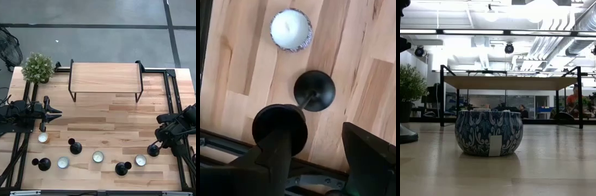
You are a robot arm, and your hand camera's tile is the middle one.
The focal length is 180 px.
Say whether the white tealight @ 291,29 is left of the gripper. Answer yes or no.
Yes.

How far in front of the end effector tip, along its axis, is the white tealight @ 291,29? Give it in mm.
181 mm.

